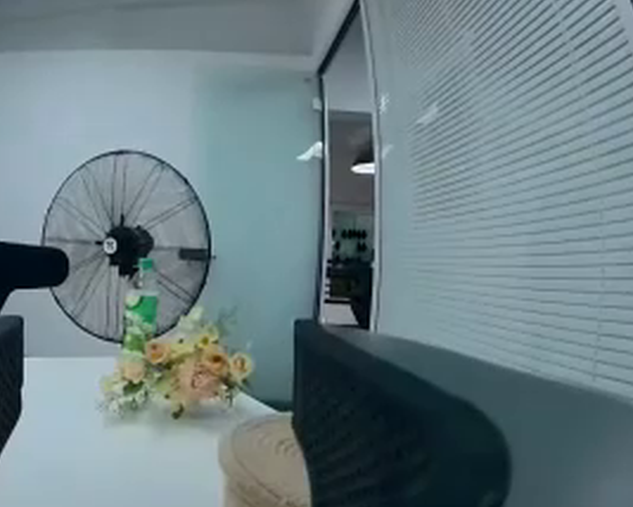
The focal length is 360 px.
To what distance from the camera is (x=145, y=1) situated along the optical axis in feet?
6.84

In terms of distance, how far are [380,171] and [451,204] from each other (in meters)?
0.49

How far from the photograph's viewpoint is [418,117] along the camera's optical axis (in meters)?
1.24

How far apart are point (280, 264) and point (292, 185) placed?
0.49 metres

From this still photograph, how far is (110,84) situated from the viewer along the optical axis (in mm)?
1982

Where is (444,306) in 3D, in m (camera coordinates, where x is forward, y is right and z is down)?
(1.118, 0.364, 0.155)

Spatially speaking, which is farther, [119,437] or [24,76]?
[24,76]

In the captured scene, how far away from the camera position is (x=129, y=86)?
2.02m

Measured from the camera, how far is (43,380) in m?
0.52

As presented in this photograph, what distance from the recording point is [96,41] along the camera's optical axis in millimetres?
1974

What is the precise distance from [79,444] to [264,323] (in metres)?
1.93

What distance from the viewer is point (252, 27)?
2321mm

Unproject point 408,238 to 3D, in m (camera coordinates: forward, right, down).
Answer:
(1.333, 0.316, -0.047)

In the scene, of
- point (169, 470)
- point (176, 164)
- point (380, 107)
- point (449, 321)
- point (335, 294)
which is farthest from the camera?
point (335, 294)

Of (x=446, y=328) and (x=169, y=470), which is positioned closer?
(x=169, y=470)

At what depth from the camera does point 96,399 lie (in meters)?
0.52

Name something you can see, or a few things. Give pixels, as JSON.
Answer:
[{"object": "box", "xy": [257, 505]}]

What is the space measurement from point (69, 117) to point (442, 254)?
2.32 m
